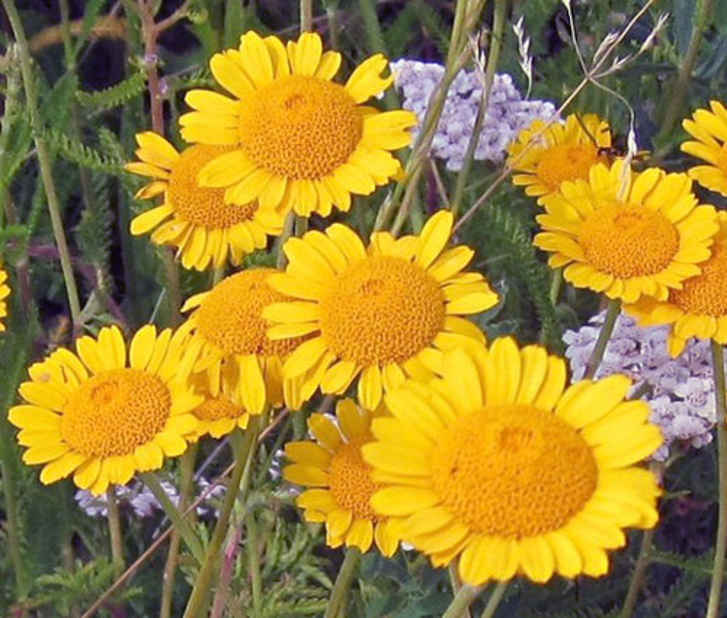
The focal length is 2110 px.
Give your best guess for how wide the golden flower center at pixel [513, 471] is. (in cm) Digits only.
2.3
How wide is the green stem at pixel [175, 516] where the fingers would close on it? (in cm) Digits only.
0.2
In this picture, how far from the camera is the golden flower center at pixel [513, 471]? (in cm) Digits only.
29.4
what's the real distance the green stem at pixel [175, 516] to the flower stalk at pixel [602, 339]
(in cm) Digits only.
7.8
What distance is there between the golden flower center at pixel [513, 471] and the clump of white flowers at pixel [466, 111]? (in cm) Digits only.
18.2
